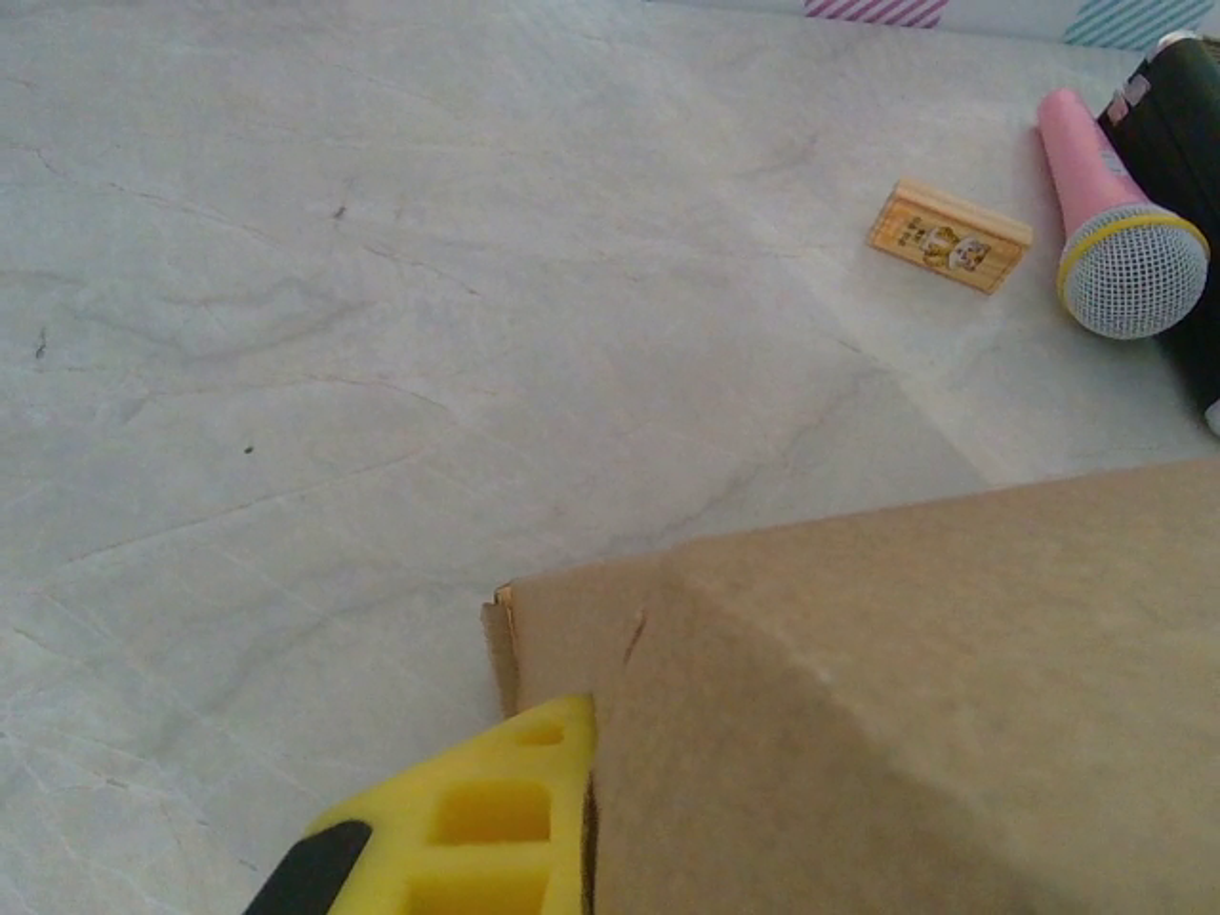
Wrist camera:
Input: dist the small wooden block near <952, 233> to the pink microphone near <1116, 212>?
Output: ~6.3 cm
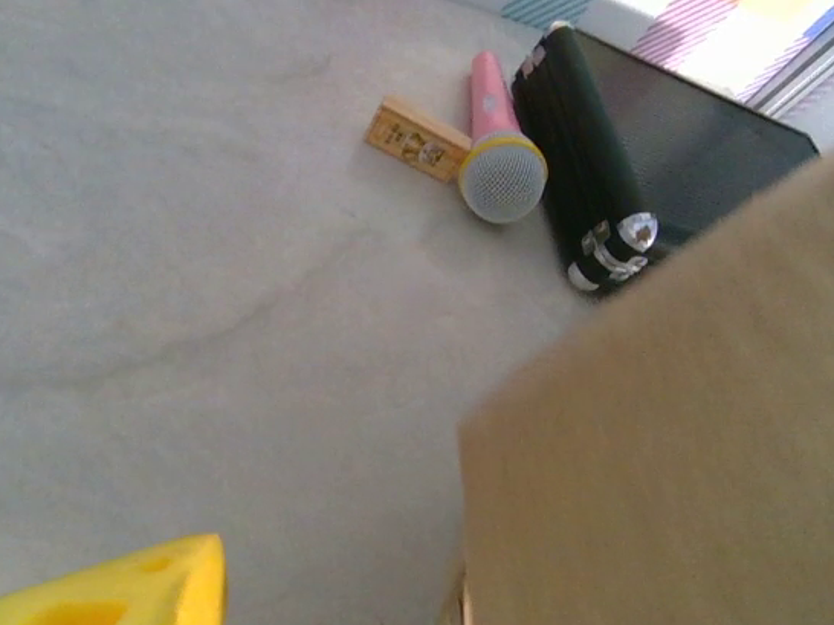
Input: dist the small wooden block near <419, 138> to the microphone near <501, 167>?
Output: ~5.2 cm
